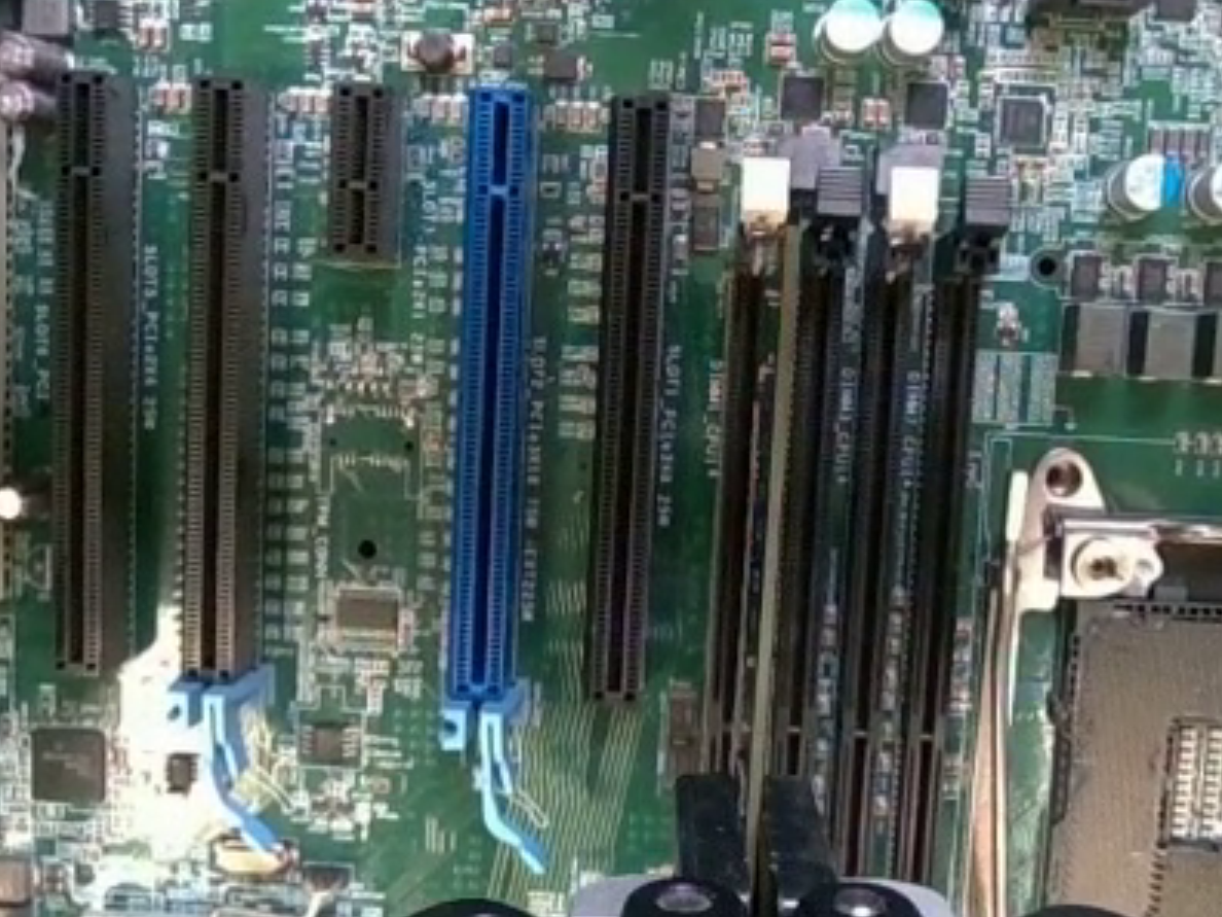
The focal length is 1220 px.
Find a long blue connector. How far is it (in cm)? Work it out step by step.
Position in the image: (489, 396)
Edges: (481, 712), (504, 85)
Size in the image = √((504 − 481)² + (712 − 85)²) = 627 px
Physical size ≈ 9.2 cm
Depth = focal length × physical size / size in the image = 1220 × 9.2 / 627 = 17.9 cm
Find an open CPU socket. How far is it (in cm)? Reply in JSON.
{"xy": [1220, 767], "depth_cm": 19.0}
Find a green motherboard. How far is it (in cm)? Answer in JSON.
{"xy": [374, 424], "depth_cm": 18.7}
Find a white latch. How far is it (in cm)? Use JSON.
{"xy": [763, 183], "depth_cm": 16.6}
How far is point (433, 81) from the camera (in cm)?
18.3
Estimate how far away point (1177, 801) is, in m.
0.190
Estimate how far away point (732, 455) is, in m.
0.186
